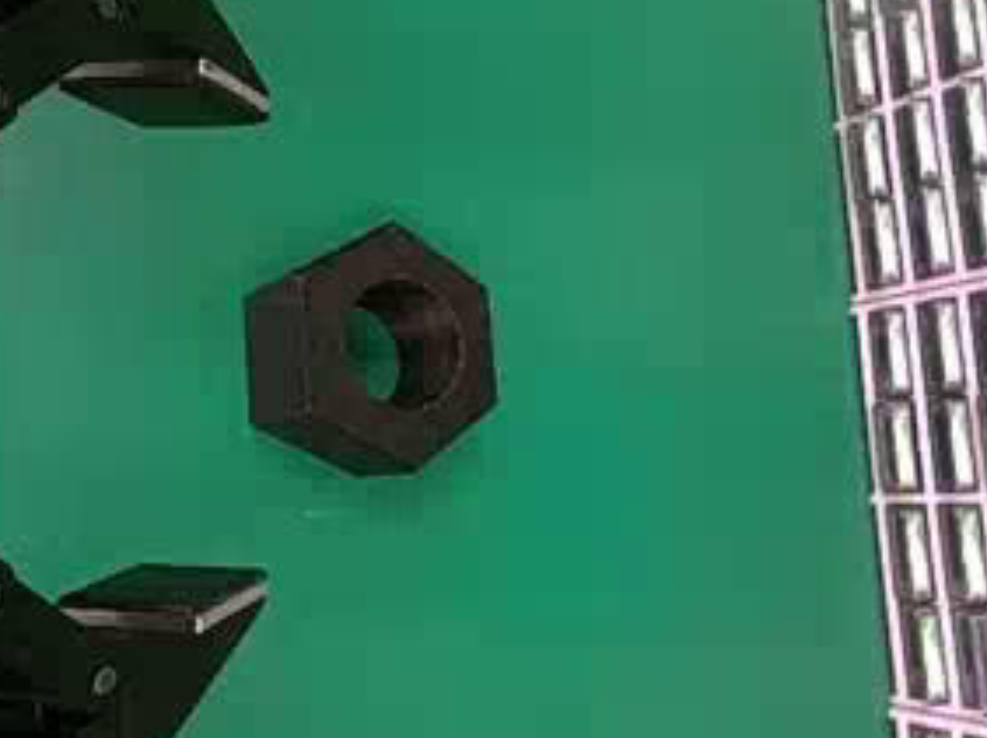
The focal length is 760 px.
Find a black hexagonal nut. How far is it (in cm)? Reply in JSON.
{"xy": [386, 278], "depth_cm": 28.7}
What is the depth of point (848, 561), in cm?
59.3
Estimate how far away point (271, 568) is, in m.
0.293
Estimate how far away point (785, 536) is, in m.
0.539
